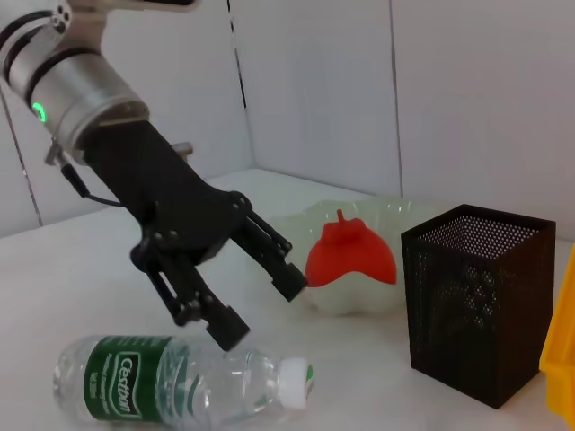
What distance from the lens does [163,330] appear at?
512 millimetres

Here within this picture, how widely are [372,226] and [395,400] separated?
27.1 cm

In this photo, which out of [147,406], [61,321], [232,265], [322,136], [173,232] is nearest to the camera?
[173,232]

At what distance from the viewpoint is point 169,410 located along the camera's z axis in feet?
1.176

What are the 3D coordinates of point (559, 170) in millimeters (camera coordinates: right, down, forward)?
(273, -48, 564)

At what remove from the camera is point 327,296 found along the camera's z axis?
1.498 feet

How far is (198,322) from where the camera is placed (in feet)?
1.697

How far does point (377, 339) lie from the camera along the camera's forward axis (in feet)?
1.485

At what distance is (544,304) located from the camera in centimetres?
37.2

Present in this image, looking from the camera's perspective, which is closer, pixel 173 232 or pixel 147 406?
pixel 173 232

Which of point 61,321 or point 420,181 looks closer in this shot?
point 61,321

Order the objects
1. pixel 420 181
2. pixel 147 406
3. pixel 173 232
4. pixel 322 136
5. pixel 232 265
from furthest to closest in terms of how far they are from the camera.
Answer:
1. pixel 322 136
2. pixel 420 181
3. pixel 232 265
4. pixel 147 406
5. pixel 173 232

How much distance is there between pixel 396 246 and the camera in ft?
1.955

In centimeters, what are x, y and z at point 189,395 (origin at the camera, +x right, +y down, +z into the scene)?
(-6.8, 11.7, 35.8)

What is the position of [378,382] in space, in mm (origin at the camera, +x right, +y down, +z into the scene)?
(62, 122, 400)

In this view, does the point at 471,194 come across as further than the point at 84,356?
Yes

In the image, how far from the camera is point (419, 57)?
66.1 centimetres

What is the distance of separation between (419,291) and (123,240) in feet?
1.667

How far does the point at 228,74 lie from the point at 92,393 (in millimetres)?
740

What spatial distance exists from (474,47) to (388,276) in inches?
11.00

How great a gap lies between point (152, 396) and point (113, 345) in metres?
0.053

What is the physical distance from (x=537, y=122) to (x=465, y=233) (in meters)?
0.223

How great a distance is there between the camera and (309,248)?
599mm
